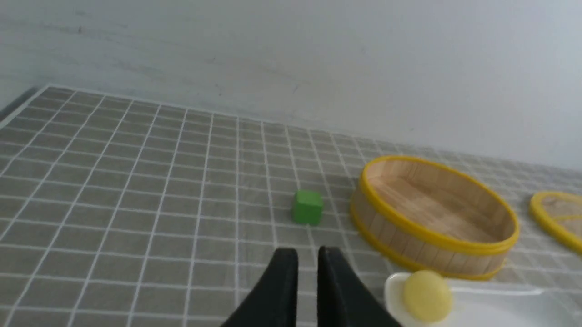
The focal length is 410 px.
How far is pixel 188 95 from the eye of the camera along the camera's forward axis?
0.787 meters

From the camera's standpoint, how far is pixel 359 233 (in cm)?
57.9

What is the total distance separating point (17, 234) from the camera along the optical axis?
0.436 meters

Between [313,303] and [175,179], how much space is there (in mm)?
276

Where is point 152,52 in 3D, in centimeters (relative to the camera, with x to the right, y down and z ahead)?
(-25.2, -20.7, 73.5)

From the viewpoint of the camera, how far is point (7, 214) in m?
0.458

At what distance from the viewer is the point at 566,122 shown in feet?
3.087

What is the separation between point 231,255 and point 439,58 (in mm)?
591

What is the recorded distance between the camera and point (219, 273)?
454 millimetres

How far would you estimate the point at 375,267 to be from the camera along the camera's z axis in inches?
20.61

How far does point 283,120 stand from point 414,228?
16.49 inches

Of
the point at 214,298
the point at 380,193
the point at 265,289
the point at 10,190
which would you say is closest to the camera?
the point at 265,289

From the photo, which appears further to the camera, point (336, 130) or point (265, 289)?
point (336, 130)

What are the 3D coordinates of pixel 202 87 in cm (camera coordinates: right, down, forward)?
(-17.6, -15.5, 78.4)

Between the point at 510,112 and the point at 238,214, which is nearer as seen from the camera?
the point at 238,214

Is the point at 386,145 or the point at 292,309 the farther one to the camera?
the point at 386,145

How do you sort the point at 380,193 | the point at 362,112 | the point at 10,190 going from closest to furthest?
the point at 10,190 → the point at 380,193 → the point at 362,112

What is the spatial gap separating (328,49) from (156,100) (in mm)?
341

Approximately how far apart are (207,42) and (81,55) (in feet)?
0.715

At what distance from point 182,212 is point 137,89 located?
0.343 m

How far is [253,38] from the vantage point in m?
0.749

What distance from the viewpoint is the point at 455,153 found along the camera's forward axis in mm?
952

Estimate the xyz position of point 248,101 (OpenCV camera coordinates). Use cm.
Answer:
(-9.0, -13.4, 81.3)
